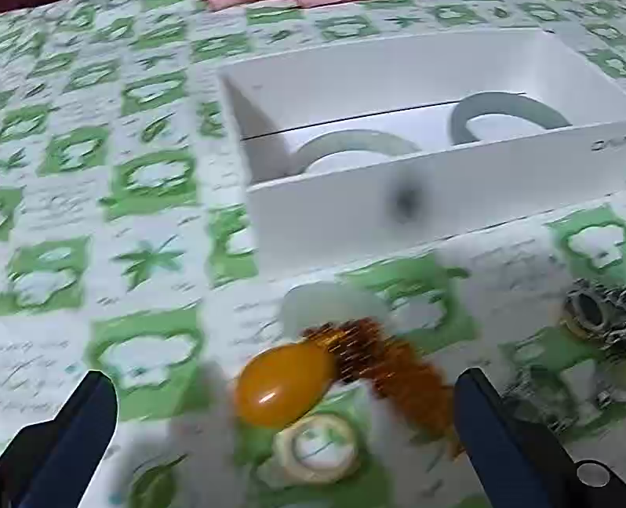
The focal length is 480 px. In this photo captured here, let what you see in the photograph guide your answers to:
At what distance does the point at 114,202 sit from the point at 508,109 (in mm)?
211

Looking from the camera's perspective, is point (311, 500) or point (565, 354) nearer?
point (311, 500)

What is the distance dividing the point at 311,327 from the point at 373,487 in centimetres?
6.0

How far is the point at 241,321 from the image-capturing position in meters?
0.168

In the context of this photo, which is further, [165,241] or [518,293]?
[165,241]

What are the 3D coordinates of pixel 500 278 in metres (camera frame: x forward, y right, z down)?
(0.176, 0.072, 0.010)

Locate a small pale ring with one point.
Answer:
(318, 449)

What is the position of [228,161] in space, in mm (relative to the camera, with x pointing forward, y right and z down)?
(230, -41, -45)

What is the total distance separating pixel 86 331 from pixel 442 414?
12.8 centimetres

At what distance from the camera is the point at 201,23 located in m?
0.350

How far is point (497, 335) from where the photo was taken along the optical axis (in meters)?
0.159

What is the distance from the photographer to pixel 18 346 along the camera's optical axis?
0.523ft

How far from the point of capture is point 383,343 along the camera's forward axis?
0.501 ft

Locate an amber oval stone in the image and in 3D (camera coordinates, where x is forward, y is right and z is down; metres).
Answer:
[284, 386], at (0.137, -0.008, 0.039)

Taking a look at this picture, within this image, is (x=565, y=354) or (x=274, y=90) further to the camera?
(x=274, y=90)

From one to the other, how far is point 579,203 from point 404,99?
4.16 inches

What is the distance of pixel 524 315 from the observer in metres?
0.164

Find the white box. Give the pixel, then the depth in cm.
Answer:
[441, 192], 17.0 cm

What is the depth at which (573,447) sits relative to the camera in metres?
0.129

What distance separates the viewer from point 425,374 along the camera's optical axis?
0.472ft
